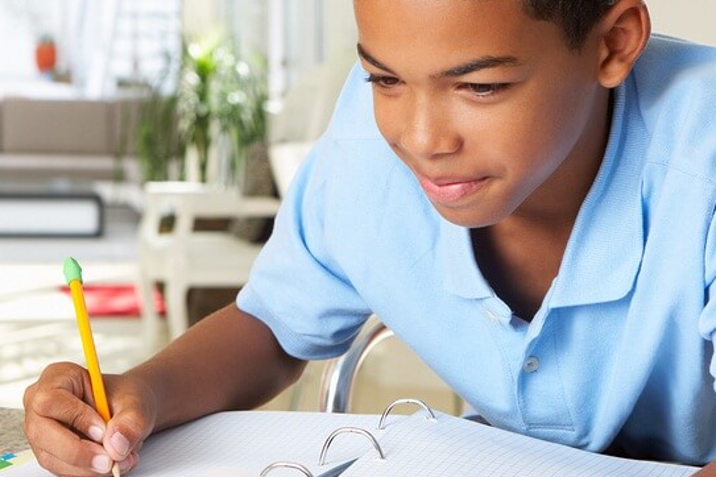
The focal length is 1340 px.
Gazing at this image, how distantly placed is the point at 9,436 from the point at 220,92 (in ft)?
18.0

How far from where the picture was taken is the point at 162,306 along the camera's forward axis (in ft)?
18.7

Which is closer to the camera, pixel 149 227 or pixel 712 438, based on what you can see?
pixel 712 438

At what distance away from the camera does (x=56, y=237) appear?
811 centimetres

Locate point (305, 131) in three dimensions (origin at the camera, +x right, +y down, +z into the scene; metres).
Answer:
(-0.20, -0.40, 5.02)

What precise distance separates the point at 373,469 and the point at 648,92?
13.8 inches

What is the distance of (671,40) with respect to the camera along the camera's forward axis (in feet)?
3.48

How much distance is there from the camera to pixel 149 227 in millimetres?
4892

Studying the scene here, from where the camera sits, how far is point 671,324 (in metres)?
0.95

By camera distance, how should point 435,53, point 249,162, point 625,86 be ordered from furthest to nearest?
1. point 249,162
2. point 625,86
3. point 435,53

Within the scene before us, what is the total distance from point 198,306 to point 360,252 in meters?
3.53

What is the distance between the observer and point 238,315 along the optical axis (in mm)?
1174

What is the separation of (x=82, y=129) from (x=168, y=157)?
3.80 metres

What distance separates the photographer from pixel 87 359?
0.92 metres

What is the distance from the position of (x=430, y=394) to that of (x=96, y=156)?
702 cm

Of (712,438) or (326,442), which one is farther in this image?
(712,438)

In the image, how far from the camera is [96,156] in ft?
33.1

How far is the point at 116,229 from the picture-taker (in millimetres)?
8610

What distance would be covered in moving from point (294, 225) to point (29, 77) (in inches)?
453

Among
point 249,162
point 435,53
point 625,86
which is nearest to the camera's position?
point 435,53

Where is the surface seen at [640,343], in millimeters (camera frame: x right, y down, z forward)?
(201, 75, 963)

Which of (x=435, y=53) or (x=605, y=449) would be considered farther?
(x=605, y=449)

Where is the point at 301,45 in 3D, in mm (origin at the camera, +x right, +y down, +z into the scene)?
(-279, -950, 6602)
